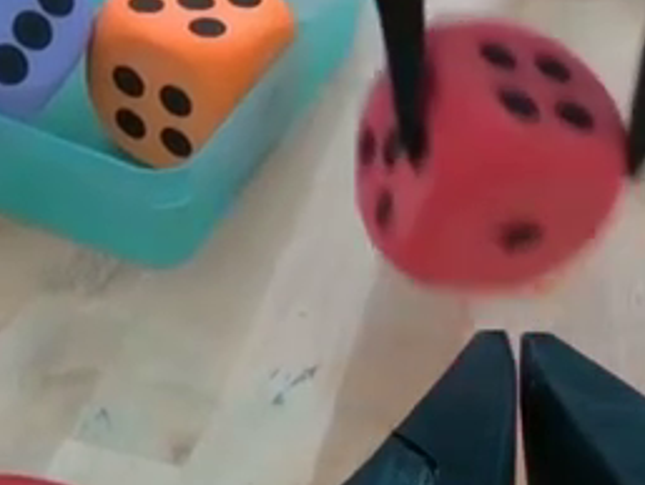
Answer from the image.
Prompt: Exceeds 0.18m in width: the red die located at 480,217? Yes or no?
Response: No.

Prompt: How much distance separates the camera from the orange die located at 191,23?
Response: 0.367m.

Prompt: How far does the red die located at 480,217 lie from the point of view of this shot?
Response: 0.279m.

